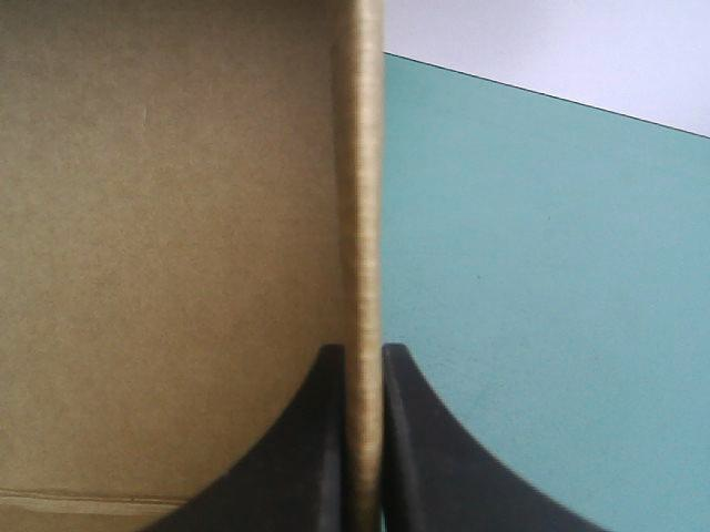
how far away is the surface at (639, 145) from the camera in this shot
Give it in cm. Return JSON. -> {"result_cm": 52.0}
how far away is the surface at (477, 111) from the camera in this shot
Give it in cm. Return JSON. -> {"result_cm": 53.2}
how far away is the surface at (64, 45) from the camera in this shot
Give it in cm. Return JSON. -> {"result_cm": 15.8}
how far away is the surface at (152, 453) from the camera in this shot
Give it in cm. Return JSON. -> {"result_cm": 17.6}
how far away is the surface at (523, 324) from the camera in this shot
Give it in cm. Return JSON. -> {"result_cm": 43.8}
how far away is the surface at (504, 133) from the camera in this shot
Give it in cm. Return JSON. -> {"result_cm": 52.1}
